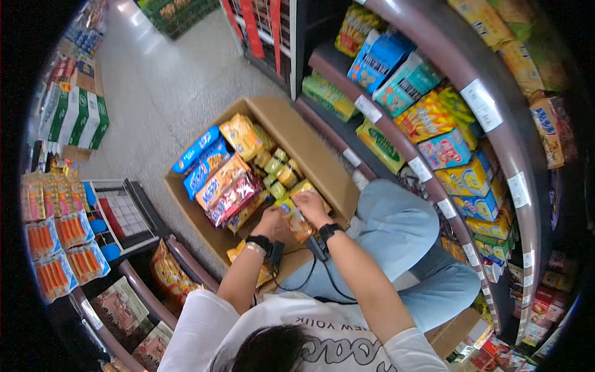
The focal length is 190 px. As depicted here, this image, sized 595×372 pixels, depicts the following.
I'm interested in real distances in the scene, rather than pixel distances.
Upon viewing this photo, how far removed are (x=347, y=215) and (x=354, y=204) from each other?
7.8 cm

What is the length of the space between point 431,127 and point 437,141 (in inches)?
2.03

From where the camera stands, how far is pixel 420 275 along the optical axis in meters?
0.544

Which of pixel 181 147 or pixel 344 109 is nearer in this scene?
pixel 344 109

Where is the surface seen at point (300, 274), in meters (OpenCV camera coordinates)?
(-0.027, 0.231, 0.464)

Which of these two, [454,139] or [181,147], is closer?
[454,139]

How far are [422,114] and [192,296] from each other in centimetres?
58.8

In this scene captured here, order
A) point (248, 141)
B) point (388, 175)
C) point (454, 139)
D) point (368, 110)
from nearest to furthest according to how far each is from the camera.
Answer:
1. point (454, 139)
2. point (368, 110)
3. point (248, 141)
4. point (388, 175)

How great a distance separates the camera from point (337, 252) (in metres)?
0.382

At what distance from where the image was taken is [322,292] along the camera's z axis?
1.356 feet

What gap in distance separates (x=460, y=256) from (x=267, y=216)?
839 mm

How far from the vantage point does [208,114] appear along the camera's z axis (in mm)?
814

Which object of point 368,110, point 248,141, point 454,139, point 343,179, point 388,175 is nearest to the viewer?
point 454,139

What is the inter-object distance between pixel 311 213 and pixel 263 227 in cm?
13.3

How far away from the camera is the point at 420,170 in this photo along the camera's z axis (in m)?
0.481

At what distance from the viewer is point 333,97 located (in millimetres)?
654

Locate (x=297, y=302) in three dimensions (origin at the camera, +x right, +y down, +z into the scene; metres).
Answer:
(-0.025, 0.210, 0.297)

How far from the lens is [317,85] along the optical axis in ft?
2.110

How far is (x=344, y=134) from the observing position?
0.733 m

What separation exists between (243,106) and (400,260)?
662mm

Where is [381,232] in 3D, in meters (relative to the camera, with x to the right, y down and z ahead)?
(0.154, 0.100, 0.387)

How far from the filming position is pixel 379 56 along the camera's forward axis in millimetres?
334

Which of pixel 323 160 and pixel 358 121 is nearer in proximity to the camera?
pixel 323 160
